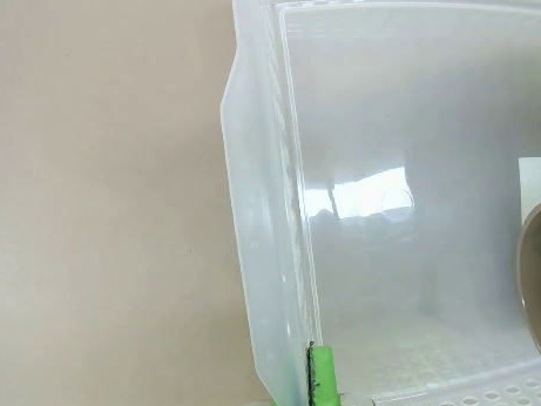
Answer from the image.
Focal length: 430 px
Of the two, the wall @ [263, 248] and pixel [363, 108], the one nearest the camera is the wall @ [263, 248].
The image puts pixel [96, 326] at a depth of 9 inches.
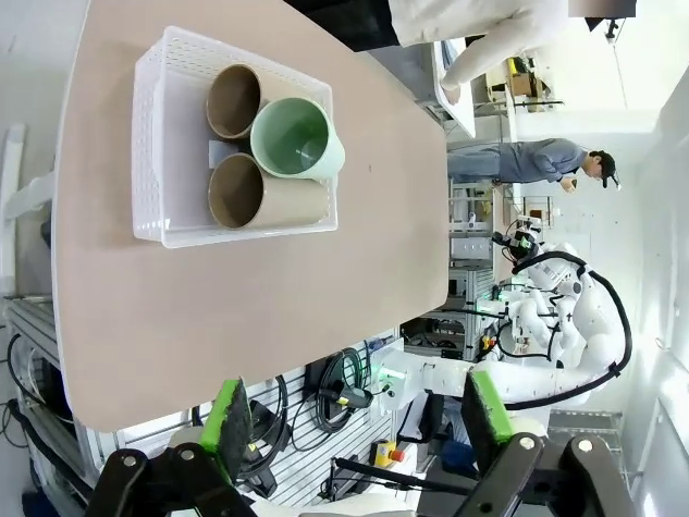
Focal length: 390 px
Of the two, pixel [628, 177] and the basket @ [145, 138], the one nearest the camera is the basket @ [145, 138].
The image puts pixel [465, 315] at a depth of 96 inches.
